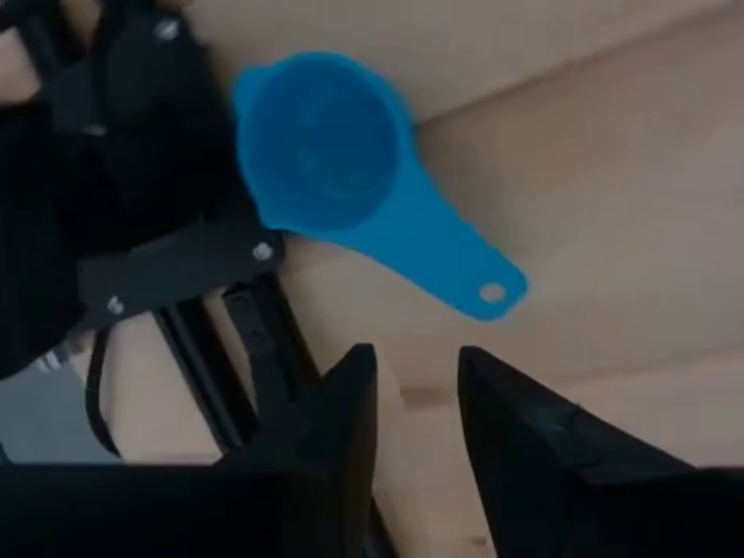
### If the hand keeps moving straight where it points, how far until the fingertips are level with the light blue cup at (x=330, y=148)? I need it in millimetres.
About 125 mm

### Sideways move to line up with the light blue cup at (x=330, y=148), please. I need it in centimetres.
3.1 cm to the left

